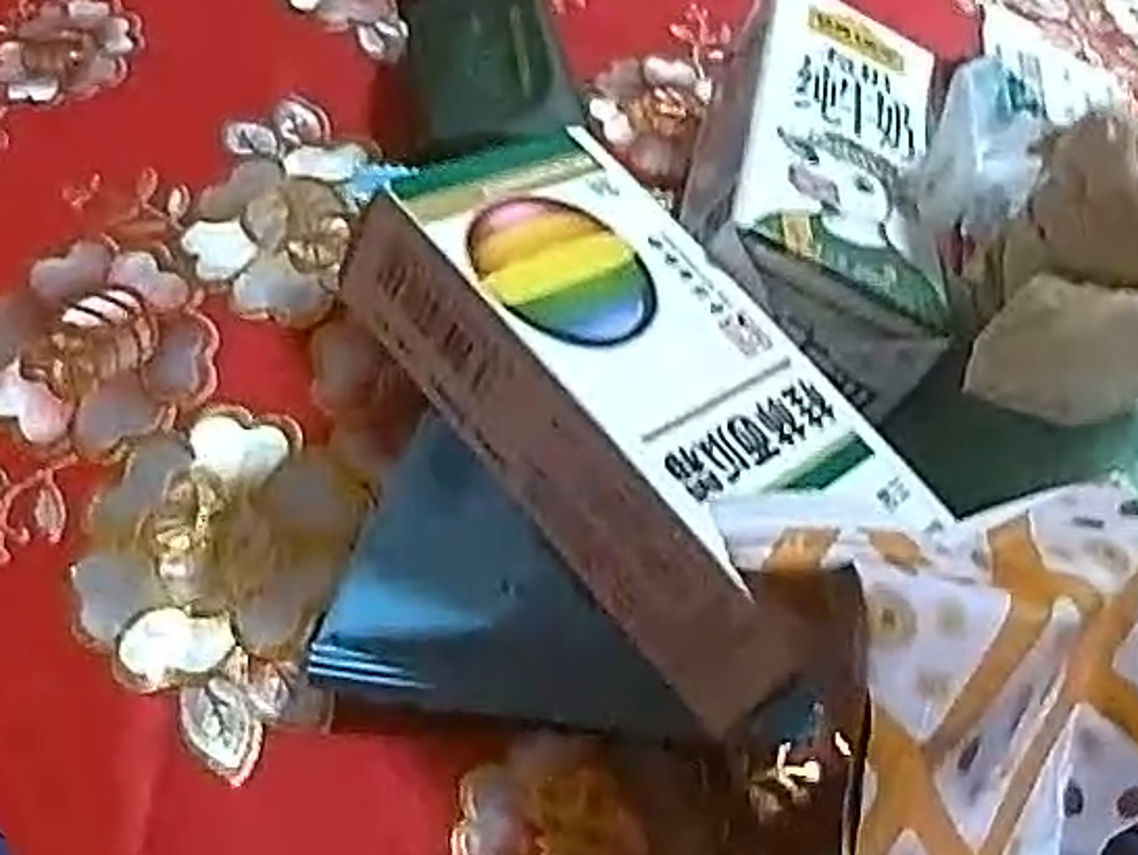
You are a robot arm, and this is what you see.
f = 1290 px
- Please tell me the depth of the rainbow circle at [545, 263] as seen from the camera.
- Looks like 206 millimetres.
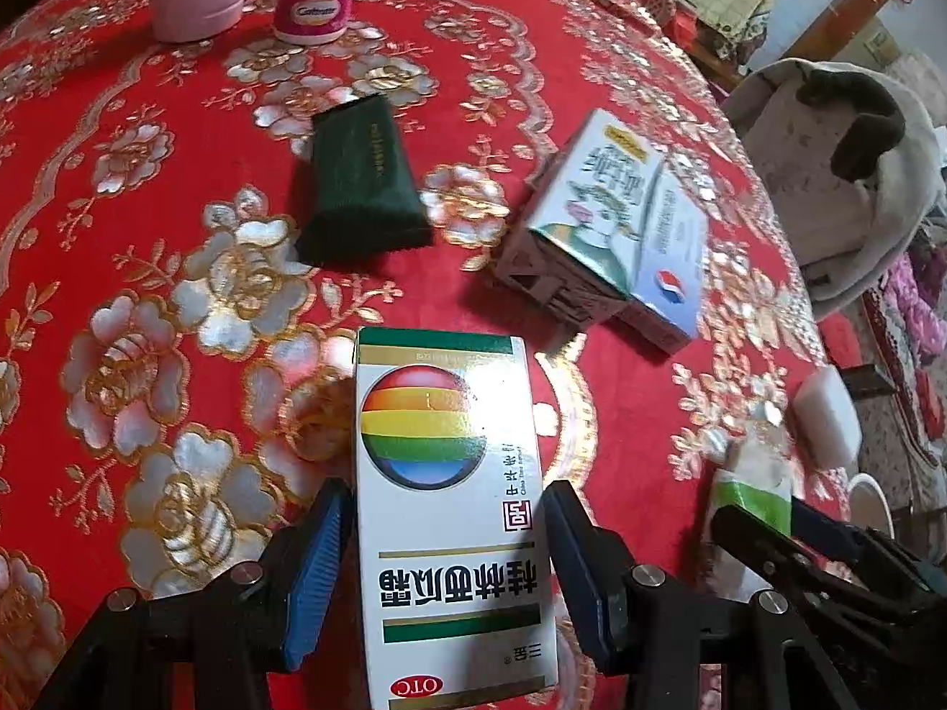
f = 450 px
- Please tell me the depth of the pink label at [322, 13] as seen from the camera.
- Looks like 187 millimetres.
